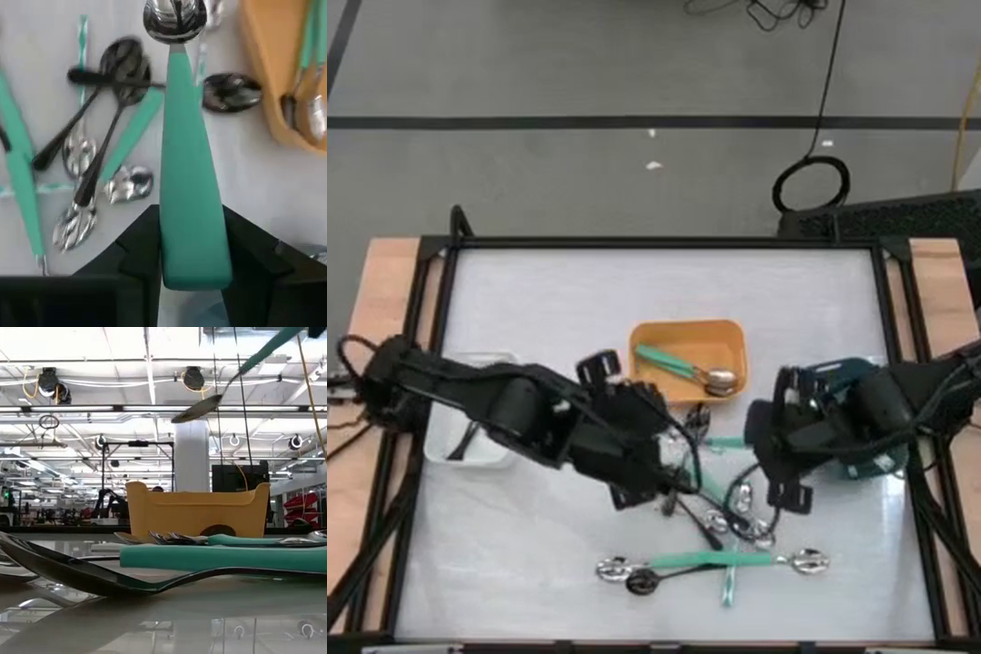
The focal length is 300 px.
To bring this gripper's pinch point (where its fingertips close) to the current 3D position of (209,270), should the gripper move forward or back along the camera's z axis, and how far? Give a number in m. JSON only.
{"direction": "back", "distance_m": 0.035}

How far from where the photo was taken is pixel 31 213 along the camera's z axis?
0.975 feet

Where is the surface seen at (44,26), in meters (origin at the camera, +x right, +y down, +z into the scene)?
(-0.131, -0.150, 0.317)

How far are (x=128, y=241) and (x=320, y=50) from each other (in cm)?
31.8

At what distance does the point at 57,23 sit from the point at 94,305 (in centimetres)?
34.8

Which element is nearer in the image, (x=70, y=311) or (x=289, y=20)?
(x=70, y=311)

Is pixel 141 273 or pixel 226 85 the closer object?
pixel 141 273

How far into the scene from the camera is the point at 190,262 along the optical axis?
75 millimetres

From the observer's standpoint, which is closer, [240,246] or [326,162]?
[240,246]

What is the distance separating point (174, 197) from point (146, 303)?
35mm

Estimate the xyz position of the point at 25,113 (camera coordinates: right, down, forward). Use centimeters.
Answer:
(-14.9, -5.4, 31.4)

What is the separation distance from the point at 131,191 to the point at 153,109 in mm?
89

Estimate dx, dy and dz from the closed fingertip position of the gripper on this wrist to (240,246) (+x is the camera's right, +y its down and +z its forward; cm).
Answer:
(1.2, 0.2, -3.4)

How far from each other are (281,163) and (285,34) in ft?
0.472

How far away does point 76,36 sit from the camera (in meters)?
0.318

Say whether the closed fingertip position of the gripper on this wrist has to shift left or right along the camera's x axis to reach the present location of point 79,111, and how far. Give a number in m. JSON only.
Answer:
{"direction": "left", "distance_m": 0.097}

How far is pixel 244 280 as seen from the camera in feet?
0.237

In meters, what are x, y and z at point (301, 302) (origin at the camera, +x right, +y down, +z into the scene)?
(0.023, 0.024, 0.050)

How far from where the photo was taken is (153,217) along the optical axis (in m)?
0.091

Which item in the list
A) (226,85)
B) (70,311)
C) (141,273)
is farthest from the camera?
(226,85)

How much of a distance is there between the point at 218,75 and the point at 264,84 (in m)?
0.050

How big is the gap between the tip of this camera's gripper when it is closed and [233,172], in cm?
22.7

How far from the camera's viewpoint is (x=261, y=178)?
1.071 feet

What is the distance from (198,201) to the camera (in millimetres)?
87

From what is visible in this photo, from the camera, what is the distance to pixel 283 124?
0.273 meters

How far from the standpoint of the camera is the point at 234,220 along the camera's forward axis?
8.9cm

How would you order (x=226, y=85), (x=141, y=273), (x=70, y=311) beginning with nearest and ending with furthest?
1. (x=70, y=311)
2. (x=141, y=273)
3. (x=226, y=85)
